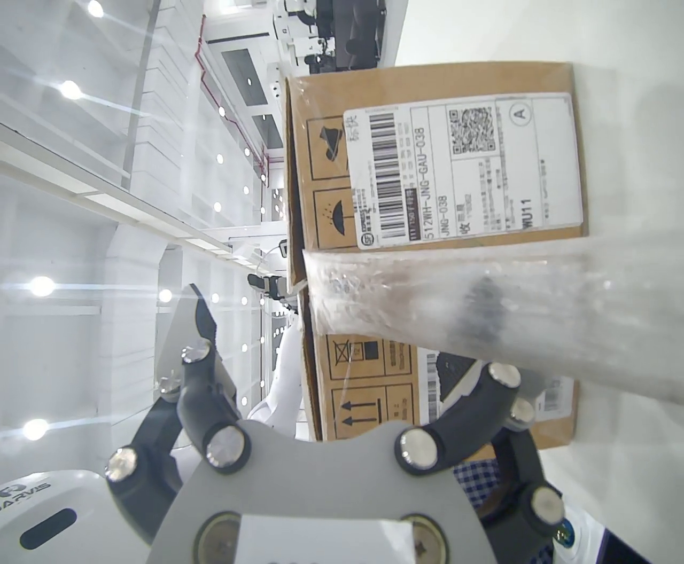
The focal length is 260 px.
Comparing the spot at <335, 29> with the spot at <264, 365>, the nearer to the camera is the spot at <335, 29>.
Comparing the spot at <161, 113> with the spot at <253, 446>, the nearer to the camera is the spot at <253, 446>.
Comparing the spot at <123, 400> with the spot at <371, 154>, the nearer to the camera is the spot at <371, 154>.
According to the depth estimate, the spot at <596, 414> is 0.13 metres from the camera.
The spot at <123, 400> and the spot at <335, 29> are 6.42 metres apart.
